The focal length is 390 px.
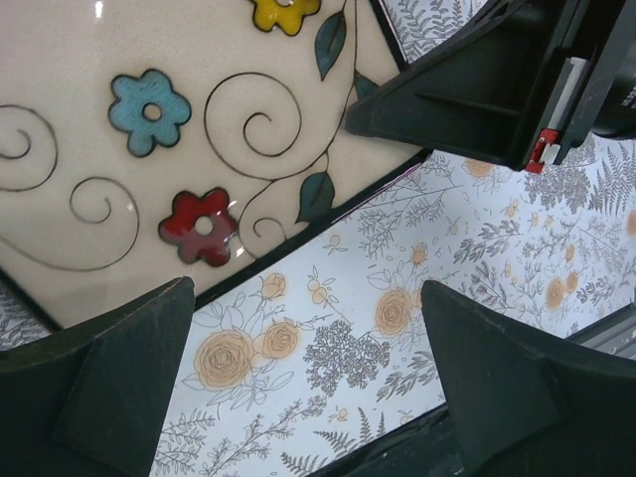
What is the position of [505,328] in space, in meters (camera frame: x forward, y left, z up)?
(0.095, -0.048, -0.021)

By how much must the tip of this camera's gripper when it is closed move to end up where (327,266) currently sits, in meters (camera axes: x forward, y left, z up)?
(0.139, -0.014, 0.000)

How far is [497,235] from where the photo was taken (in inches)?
15.40

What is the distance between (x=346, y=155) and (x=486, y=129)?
0.07 meters

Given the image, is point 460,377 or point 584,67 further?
point 584,67

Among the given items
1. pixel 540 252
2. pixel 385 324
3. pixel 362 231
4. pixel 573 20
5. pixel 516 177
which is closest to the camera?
pixel 573 20

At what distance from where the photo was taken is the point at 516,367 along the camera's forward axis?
8.1 centimetres

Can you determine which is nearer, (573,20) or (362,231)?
(573,20)

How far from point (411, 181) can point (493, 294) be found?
16.6 centimetres

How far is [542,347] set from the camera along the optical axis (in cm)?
8.2

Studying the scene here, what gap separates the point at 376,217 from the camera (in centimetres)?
30.7

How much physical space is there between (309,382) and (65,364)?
0.776ft

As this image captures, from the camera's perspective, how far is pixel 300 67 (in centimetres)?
18.3

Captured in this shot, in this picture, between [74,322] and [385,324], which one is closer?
[74,322]

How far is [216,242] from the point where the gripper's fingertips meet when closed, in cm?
6.4

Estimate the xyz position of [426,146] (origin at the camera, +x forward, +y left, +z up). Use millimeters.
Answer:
(194, -58, 48)

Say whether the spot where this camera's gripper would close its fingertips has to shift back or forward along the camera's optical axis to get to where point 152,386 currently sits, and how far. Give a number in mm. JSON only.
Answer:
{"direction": "back", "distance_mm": 36}

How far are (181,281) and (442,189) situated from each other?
26.6 centimetres

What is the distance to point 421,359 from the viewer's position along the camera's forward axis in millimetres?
353

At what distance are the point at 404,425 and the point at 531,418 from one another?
31.1cm

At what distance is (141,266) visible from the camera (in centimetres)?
19.3

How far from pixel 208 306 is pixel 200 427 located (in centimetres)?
8.0

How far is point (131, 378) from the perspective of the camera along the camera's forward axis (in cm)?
10.0

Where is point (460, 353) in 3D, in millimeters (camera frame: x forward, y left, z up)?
(111, -43, -32)

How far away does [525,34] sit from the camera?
6.60 inches

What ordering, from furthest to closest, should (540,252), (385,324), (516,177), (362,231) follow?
(540,252) → (516,177) → (385,324) → (362,231)

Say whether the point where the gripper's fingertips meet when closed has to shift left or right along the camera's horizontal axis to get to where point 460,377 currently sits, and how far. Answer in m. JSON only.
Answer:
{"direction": "right", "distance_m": 0.045}
